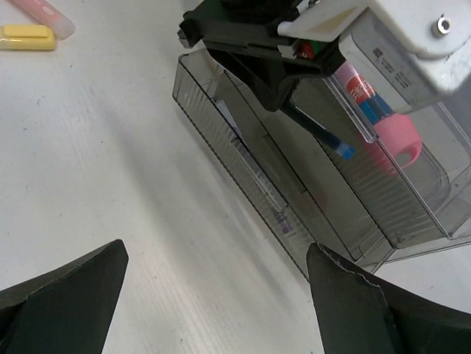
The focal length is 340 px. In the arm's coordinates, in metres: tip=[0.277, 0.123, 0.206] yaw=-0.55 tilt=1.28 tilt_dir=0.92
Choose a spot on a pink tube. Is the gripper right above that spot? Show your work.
Pink tube: at (54, 17)
Going straight down, the gripper lands at: (160, 301)
Error right in the picture ≈ -0.141 m
Error up in the picture ≈ 0.290 m
Picture right, in the arm's axes = (cos(yaw), sin(yaw)) = (cos(-0.55), sin(-0.55)) = (0.853, -0.523)
Picture up, in the arm's axes = (-sin(yaw), cos(yaw)) = (0.523, 0.853)
Move = error right · picture right + error up · picture up = -0.141 · (0.853, -0.523) + 0.290 · (0.523, 0.853) = (0.031, 0.321) m
Target = tip + move = (0.277, 0.123) + (0.031, 0.321) = (0.308, 0.444) m
Distance to move = √(0.031² + 0.321²) = 0.322 m
Lined up (within 0.02 m)? 0.322 ≥ 0.02, so no
